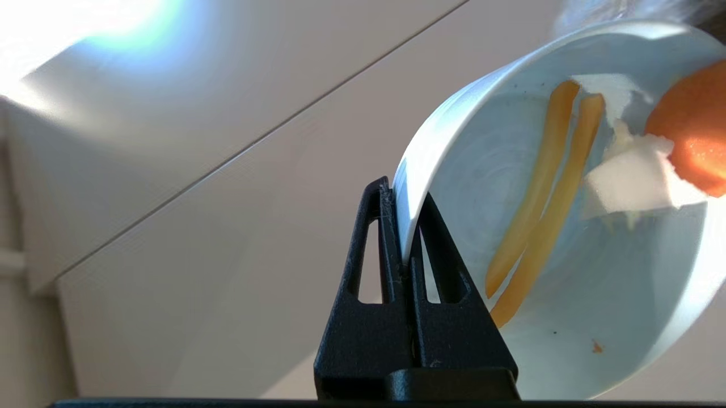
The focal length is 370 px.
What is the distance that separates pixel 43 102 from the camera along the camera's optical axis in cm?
54.1

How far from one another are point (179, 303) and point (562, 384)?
0.350 m

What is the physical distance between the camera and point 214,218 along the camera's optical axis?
40.7 cm

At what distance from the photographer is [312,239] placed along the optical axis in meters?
0.373

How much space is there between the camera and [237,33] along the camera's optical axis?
50.9cm

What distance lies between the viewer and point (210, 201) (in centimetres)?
41.6

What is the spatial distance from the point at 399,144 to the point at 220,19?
347 millimetres

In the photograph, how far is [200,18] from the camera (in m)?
0.535

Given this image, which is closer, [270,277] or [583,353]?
[583,353]

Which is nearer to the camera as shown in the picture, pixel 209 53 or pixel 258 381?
pixel 258 381

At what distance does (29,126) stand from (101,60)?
0.140 metres

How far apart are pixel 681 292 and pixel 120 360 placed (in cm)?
45.6

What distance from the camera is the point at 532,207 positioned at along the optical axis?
18.4 cm

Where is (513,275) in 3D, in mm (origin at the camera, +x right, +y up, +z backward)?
(77, -34, -191)

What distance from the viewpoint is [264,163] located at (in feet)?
1.377

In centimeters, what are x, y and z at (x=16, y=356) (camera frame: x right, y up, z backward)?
(-35.5, -15.0, -37.2)

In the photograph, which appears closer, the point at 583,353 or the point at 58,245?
the point at 583,353
